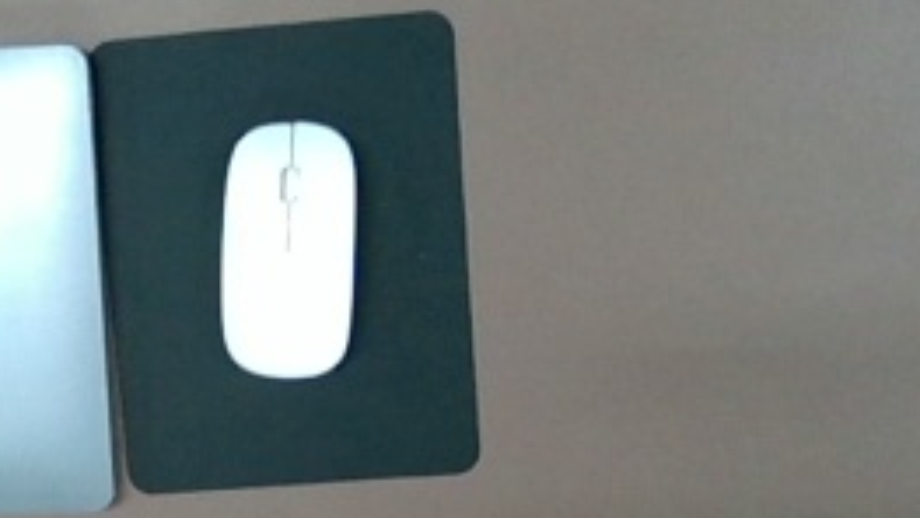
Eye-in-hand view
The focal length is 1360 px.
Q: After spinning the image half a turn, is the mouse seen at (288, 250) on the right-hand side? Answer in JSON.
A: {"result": "yes"}
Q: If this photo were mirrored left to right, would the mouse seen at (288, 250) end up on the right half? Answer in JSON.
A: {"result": "yes"}
